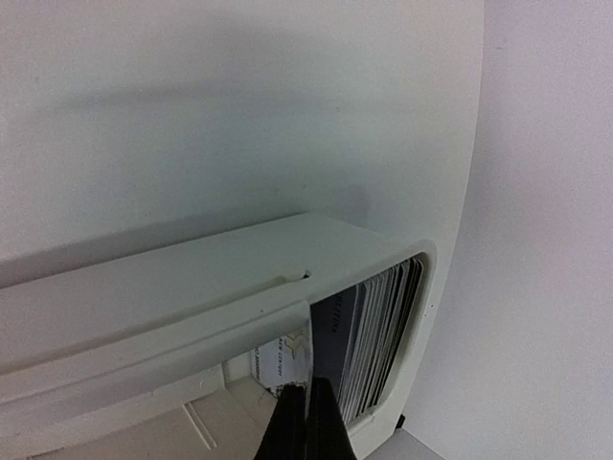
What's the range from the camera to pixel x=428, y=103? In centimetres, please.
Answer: I'd say 19.1 cm.
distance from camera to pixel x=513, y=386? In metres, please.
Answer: It's about 0.294 m away.
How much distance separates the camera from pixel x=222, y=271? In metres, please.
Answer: Its depth is about 0.095 m.
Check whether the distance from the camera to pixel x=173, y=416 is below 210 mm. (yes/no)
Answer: yes
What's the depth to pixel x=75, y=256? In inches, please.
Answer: The camera is 3.7 in from pixel x=75, y=256.
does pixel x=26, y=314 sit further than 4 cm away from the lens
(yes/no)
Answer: yes
